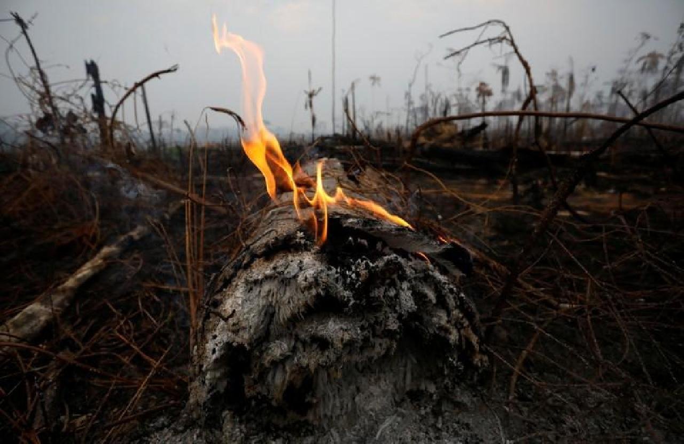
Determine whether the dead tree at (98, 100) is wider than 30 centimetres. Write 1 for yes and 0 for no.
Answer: 0
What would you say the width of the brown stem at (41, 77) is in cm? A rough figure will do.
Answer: 4
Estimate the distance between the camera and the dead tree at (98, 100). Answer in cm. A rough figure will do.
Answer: 389
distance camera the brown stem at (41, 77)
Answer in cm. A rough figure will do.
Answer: 247
